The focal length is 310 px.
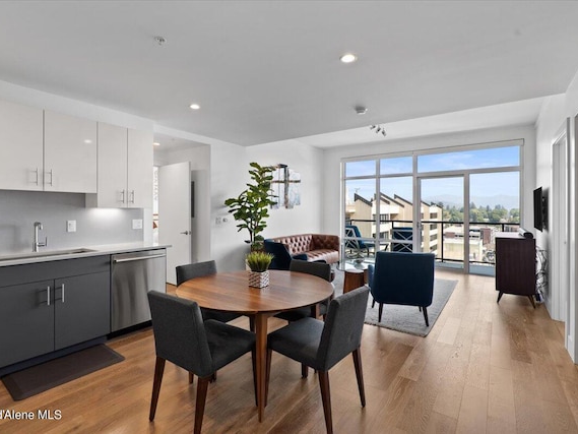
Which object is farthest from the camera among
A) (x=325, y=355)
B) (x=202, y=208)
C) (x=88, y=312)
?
(x=202, y=208)

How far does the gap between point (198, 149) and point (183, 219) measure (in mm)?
1172

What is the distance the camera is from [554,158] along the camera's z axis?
11.7 feet

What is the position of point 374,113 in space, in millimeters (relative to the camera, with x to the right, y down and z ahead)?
(996, -1213, 3710)

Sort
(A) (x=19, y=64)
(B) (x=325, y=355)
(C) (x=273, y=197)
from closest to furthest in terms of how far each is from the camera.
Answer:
(B) (x=325, y=355)
(A) (x=19, y=64)
(C) (x=273, y=197)

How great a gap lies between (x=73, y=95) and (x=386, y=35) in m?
2.94

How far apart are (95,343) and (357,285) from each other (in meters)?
2.97

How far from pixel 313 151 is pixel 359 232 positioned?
2.27 metres

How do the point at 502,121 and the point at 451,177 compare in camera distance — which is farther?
the point at 451,177

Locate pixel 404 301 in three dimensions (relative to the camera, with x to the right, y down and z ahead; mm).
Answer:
(1284, 938, 3527)

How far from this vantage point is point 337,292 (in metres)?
4.86

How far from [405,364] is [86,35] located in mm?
3405

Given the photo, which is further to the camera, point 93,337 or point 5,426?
point 93,337

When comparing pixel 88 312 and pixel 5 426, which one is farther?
pixel 88 312

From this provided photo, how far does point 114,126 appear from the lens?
3285 mm

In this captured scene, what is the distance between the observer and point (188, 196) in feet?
15.8

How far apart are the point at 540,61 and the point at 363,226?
543 centimetres

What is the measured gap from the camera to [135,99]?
319 centimetres

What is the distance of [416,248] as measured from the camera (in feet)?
22.8

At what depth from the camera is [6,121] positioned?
100 inches

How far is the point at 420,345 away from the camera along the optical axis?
3.05 metres

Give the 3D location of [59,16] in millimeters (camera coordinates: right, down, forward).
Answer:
(-1359, -1183, 1832)

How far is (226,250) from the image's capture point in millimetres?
5251
